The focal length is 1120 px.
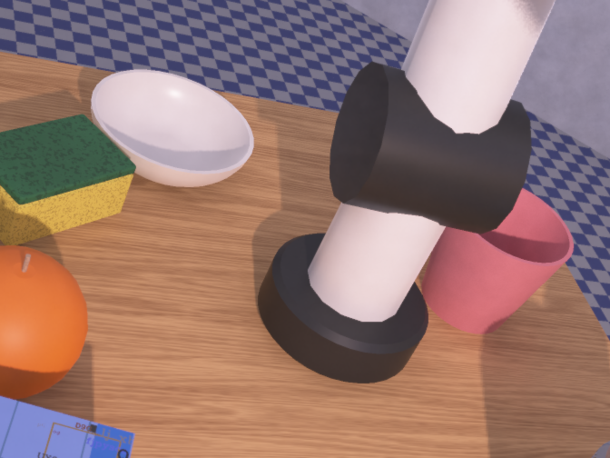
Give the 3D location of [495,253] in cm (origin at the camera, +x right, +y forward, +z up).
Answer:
(12.2, 71.7, -1.6)

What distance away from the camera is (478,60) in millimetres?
585

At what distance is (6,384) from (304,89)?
2083 mm

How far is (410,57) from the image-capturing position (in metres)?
0.612

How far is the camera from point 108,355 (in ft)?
2.080

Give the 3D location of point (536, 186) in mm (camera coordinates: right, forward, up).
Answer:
(547, 2643, 100)

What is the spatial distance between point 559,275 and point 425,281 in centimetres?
14.2

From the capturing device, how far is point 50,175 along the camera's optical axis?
670 mm

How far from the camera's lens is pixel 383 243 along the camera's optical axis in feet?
2.119

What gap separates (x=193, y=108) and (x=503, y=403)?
307mm

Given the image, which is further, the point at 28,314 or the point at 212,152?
the point at 212,152

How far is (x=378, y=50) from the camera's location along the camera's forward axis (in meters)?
2.880

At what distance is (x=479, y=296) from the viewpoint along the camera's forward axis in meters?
0.745

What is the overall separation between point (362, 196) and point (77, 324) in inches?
6.54

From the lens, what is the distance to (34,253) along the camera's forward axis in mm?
570

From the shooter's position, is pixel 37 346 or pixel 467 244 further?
pixel 467 244

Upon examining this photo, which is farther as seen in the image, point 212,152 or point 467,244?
point 212,152
